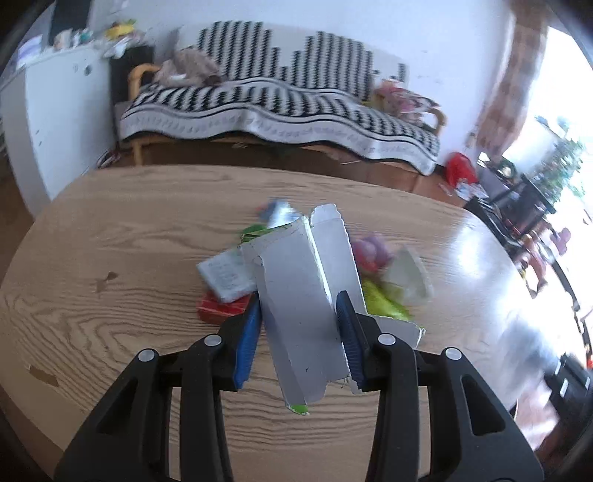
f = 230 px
- In terms of distance from the camera, does the black-and-white blanket at (282, 108) exceed the wooden table at (130, 260)?
- Yep
- Please compute the straight-line distance between the black-and-white blanket at (282, 108) and the flattened white carton at (304, 297). In m, please.
- About 0.971 m
- How much more remote from the camera is the red box at (219, 310) than pixel (282, 343) in m?
- About 0.107 m
- Give me the difference in range between the white printed packet at (226, 274) and pixel (293, 406), the first being farther. In m, please.
- About 0.122 m
